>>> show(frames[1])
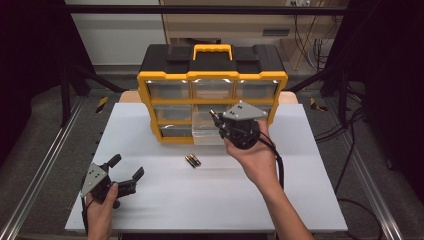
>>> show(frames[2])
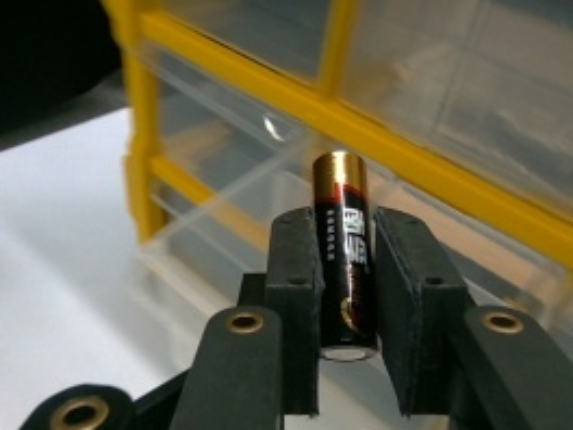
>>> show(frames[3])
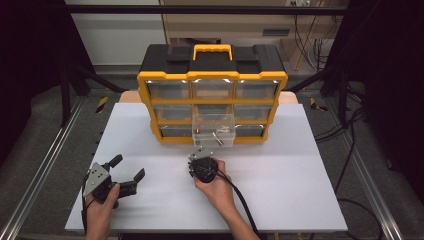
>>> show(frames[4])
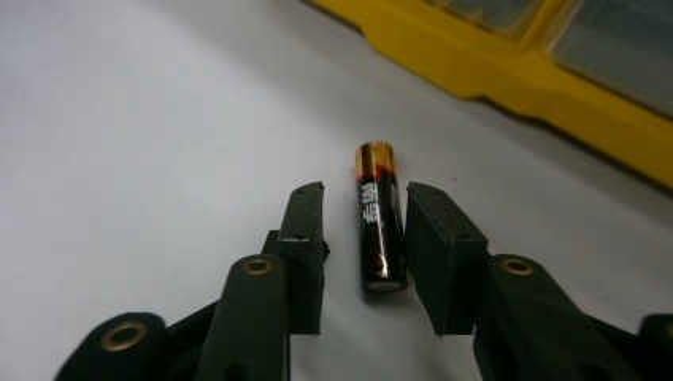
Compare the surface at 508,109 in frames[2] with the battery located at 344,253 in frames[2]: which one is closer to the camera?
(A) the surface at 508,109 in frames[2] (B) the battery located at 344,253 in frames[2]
B

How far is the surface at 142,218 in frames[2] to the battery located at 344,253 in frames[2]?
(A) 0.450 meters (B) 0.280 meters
B

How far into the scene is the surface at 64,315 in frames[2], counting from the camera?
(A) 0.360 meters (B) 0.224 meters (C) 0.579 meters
A

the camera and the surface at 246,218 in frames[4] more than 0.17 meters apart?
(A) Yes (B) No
B

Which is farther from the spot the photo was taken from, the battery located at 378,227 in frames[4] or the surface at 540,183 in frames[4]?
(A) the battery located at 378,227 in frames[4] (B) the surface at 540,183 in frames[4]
B

